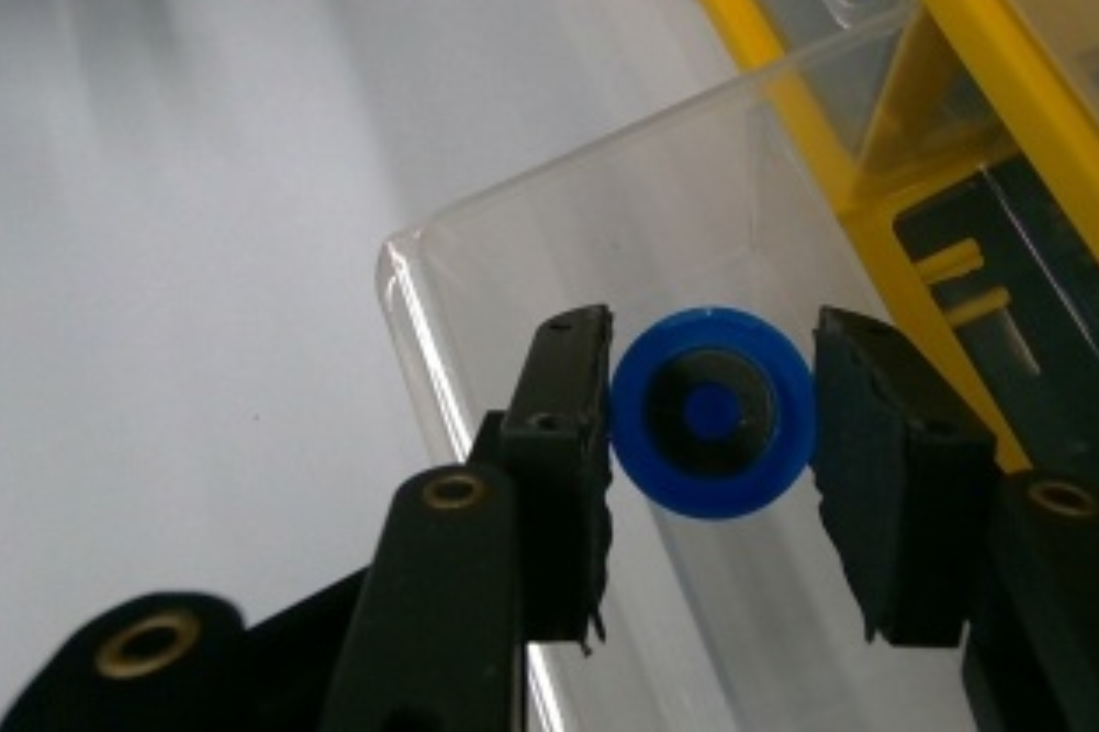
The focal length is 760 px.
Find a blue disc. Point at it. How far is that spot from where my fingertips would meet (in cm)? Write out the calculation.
Where the fingertips would meet: pixel (695, 370), depth: about 11.2 cm
Blue disc: pixel (712, 387), depth: about 8.8 cm
Forward = object depth - fingertip depth = 8.8 - 11.2 = -2.4 cm
Right of the fingertips: about 0.0 cm
Down from the fingertips: about 0.0 cm
Distance = sqrt(forward^2 + right^2 + down^2) = sqrt((-2.4)^2 + 0.0^2 + 0.0^2) = 2.4 cm
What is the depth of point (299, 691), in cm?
6.0
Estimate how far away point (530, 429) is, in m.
0.07
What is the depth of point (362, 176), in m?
0.26
